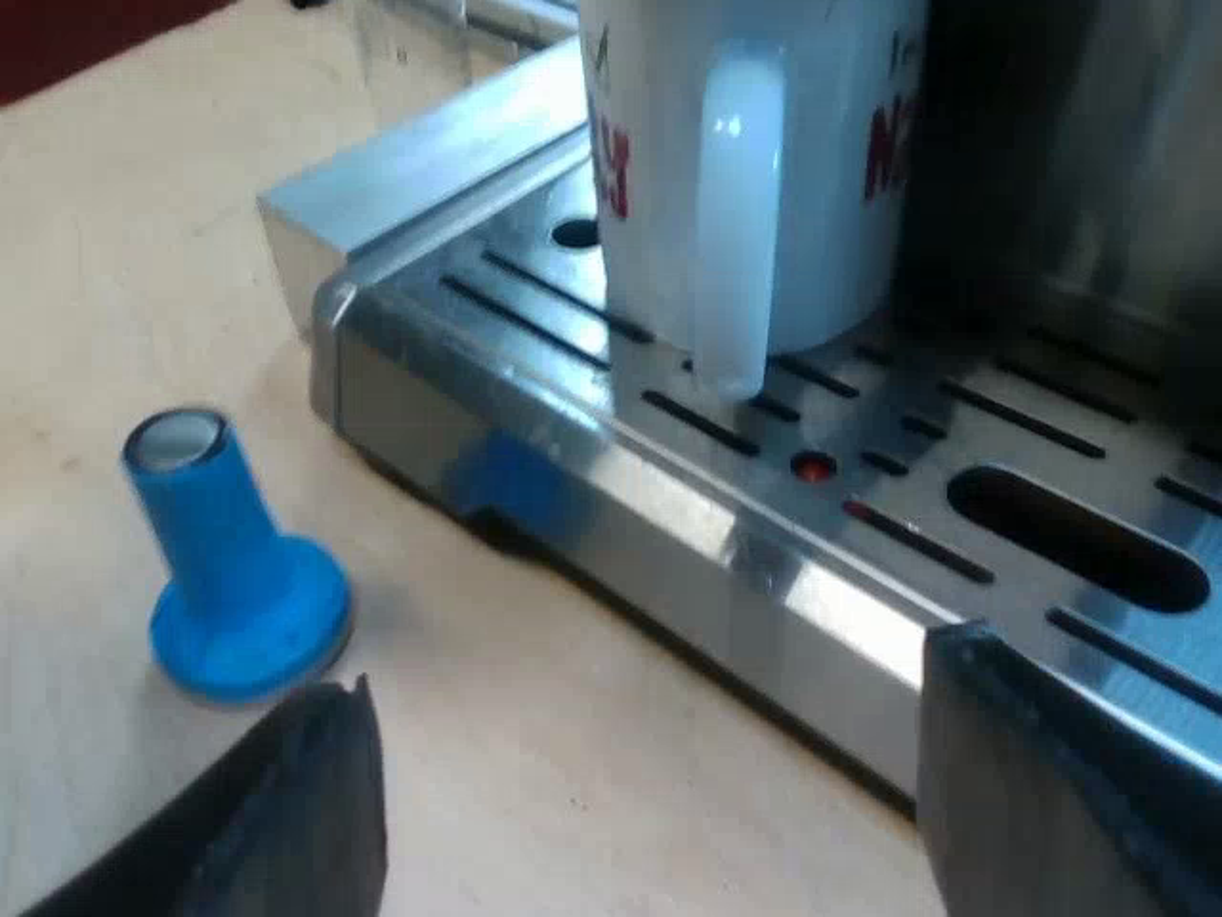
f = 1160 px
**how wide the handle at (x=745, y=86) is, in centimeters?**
roughly 1.5 centimeters

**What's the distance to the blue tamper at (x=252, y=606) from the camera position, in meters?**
Estimated at 0.294 meters.

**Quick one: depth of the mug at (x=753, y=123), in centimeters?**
Close to 22.4 centimeters.

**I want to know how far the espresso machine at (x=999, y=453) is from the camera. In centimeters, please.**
26.8 centimeters, roughly.

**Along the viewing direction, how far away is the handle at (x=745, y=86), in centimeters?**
I'd estimate 22.8 centimeters.

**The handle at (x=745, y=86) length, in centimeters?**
close to 7.1 centimeters

